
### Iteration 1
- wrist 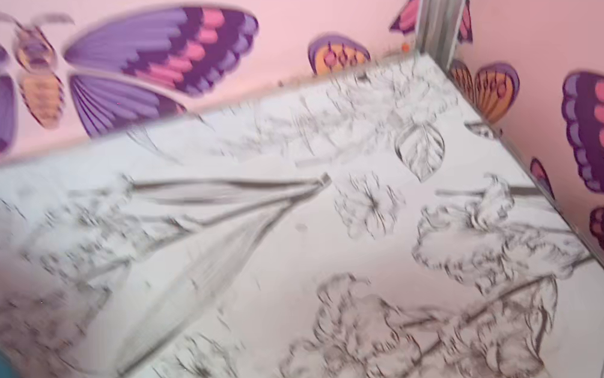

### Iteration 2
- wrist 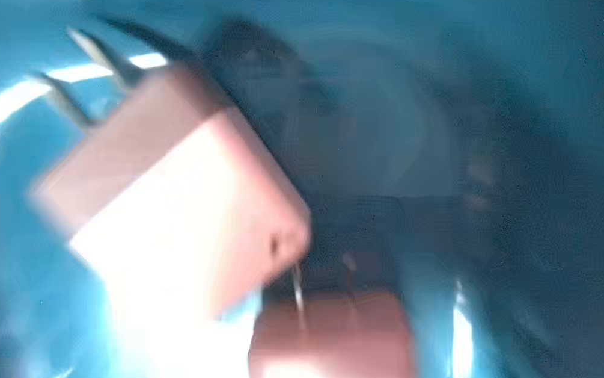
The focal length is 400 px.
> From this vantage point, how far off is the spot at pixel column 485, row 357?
11 centimeters
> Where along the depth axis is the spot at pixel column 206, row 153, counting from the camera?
9 centimeters
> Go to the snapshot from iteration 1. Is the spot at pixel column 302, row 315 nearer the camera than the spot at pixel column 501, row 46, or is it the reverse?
the spot at pixel column 302, row 315
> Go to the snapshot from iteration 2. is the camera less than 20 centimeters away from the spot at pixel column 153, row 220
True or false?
true
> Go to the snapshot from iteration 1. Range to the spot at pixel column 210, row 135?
39 centimeters
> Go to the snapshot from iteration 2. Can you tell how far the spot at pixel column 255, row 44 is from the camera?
10 centimeters
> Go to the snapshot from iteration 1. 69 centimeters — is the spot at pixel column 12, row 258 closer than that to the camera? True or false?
true
